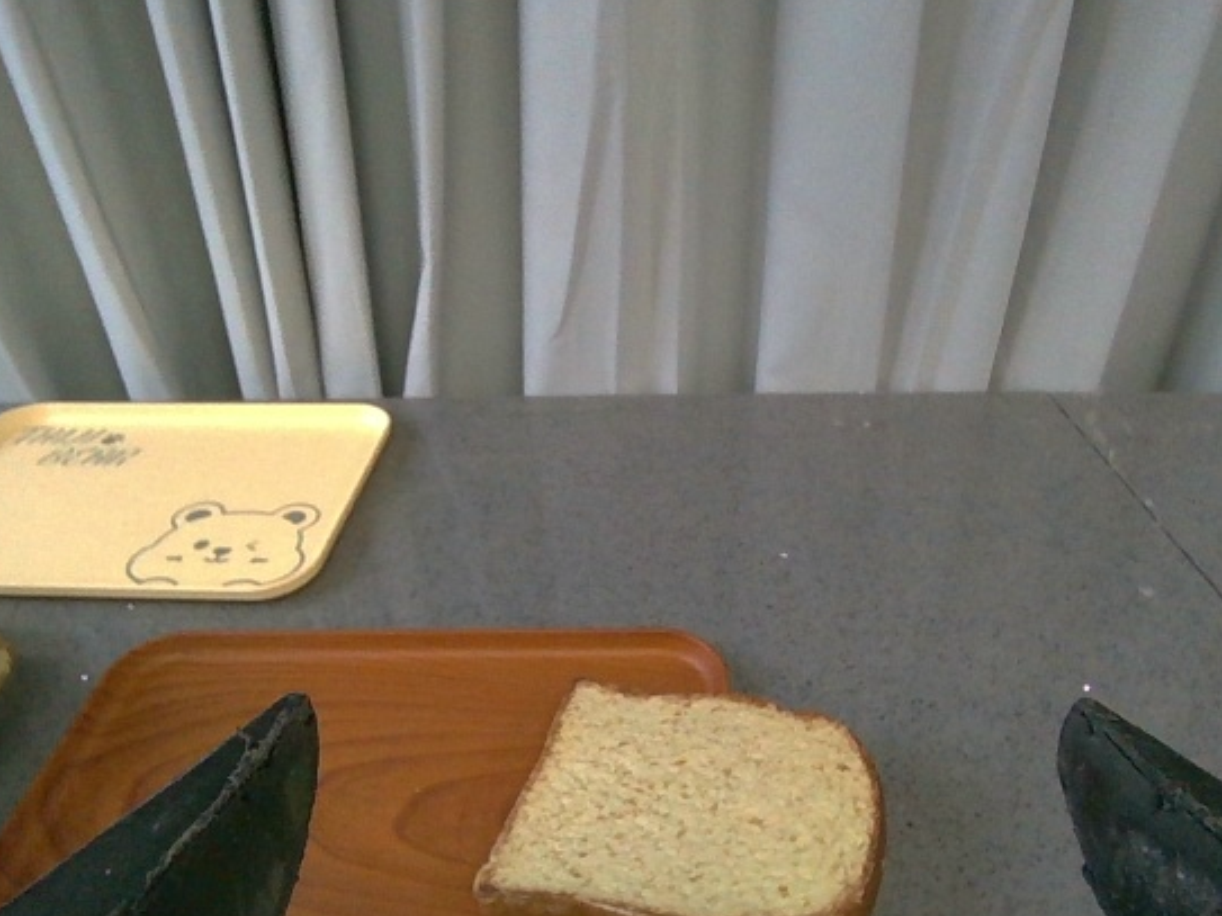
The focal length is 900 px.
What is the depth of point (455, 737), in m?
0.419
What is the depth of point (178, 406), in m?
0.693
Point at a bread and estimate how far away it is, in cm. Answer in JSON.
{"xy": [707, 827], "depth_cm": 34.6}
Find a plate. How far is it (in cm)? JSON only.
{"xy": [437, 719], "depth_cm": 42.9}
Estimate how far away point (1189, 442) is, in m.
0.650
